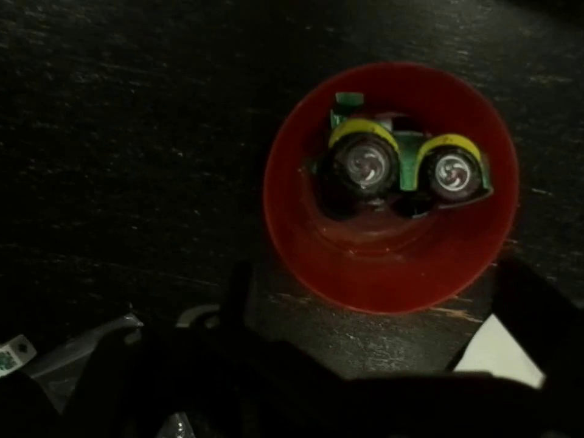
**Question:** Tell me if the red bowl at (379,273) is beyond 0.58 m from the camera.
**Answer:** no

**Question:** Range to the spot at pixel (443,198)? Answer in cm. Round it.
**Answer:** 19 cm

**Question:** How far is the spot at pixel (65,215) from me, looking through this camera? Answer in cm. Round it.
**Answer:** 27 cm

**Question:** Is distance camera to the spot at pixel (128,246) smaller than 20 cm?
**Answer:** no

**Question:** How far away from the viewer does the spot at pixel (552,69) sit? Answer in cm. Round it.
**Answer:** 24 cm

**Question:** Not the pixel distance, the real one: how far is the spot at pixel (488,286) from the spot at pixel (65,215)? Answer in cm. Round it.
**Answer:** 26 cm

